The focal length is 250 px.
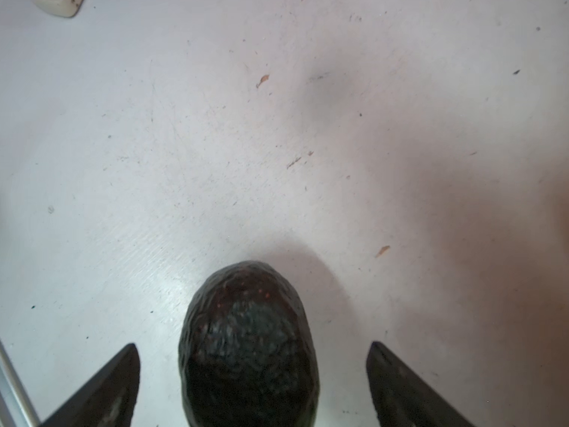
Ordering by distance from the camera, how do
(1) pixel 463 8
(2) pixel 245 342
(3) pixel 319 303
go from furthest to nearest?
1. (1) pixel 463 8
2. (3) pixel 319 303
3. (2) pixel 245 342

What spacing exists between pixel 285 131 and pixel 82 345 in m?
0.178

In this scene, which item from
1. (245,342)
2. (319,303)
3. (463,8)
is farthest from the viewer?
(463,8)

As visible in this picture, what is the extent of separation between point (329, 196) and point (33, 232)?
0.198 metres

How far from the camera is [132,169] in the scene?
156 mm

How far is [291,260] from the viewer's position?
147mm

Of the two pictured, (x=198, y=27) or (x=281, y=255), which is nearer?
(x=281, y=255)

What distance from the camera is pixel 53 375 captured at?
0.138 meters

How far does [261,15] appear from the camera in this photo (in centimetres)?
17.2

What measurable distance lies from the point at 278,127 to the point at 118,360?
0.450 ft

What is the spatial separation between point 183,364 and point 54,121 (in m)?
0.189

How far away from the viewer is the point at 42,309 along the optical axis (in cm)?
14.3

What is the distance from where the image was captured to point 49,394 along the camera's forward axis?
0.447 ft

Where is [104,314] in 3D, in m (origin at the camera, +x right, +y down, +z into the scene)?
(-0.112, 0.059, 0.143)

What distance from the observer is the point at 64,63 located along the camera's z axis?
0.557ft

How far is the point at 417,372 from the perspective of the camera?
13.9 centimetres

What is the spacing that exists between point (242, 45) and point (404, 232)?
152 millimetres

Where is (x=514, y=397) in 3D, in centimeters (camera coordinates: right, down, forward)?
(11.0, 8.3, 13.8)

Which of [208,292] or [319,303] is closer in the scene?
[208,292]

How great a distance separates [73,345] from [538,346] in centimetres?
25.4

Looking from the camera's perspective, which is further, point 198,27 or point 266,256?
point 198,27

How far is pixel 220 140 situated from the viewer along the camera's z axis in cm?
15.9

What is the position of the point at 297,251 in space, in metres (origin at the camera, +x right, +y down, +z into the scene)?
(0.006, 0.021, 0.148)
